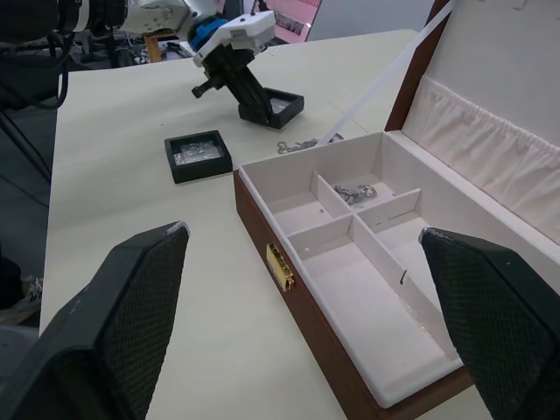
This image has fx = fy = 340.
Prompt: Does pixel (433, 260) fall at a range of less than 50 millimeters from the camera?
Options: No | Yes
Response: No

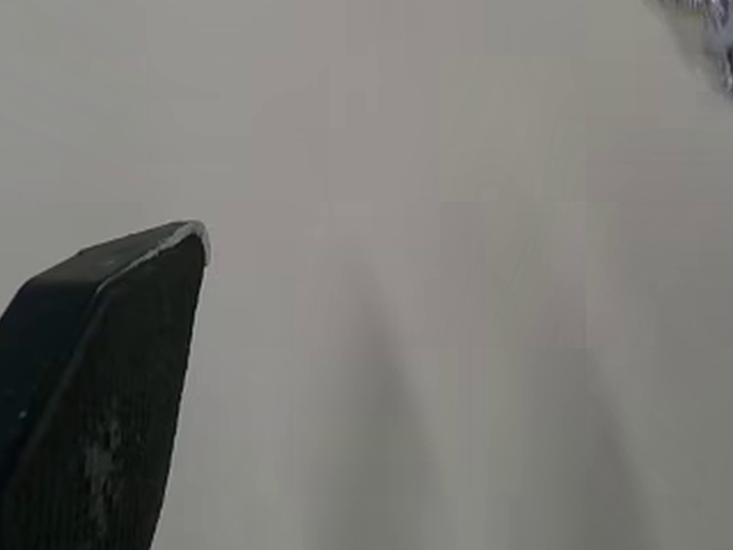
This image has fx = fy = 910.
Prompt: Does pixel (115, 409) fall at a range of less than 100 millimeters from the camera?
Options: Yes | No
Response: Yes

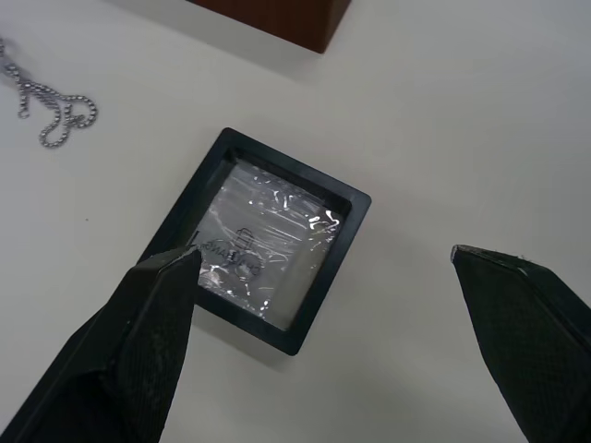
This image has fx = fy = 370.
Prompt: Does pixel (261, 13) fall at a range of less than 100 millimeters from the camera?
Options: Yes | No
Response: No

